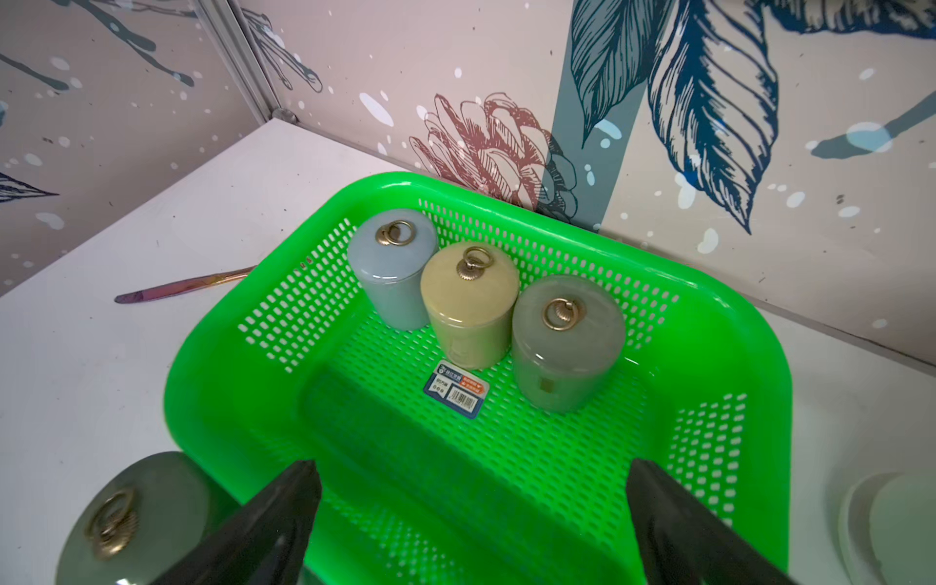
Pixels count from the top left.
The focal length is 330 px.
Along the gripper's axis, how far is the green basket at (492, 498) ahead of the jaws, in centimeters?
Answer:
Around 9.9 centimeters.
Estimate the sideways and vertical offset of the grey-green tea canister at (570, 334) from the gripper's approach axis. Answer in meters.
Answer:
Right by 0.068 meters, then down by 0.039 meters.
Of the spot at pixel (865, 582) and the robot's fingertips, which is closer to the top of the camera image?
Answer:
The robot's fingertips.
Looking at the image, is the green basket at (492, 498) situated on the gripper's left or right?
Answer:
Right.
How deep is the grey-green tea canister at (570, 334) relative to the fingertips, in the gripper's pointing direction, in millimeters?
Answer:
Around 127 millimeters.
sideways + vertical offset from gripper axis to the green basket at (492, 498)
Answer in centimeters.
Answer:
Right by 1.7 centimeters, then down by 16.3 centimeters.
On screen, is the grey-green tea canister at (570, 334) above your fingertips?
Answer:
Yes.
